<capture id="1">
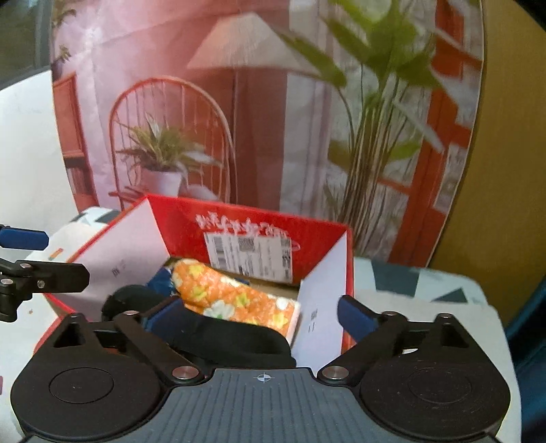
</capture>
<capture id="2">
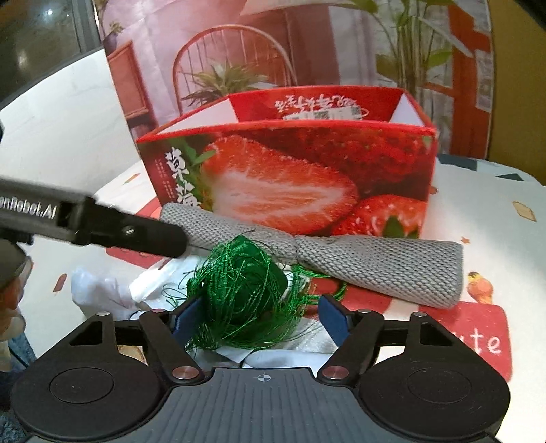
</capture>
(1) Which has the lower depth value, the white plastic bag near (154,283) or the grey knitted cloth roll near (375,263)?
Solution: the grey knitted cloth roll
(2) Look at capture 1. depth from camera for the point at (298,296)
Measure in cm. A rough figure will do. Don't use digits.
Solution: thirty-eight centimetres
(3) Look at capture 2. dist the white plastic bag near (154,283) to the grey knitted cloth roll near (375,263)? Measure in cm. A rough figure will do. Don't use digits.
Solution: twenty-one centimetres
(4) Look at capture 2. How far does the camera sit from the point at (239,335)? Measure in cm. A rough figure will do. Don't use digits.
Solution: sixteen centimetres
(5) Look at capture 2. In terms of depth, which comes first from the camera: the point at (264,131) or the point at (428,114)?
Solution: the point at (264,131)
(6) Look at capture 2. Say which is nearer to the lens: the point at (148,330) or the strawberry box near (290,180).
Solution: the point at (148,330)
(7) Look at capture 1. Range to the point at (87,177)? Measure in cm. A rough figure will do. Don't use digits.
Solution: seventy-eight centimetres
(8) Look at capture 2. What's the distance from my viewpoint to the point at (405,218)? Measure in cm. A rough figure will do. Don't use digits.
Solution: twenty centimetres
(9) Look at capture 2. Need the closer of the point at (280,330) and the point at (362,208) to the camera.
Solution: the point at (280,330)
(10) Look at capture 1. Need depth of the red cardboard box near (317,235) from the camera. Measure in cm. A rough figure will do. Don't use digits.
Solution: thirty-four centimetres
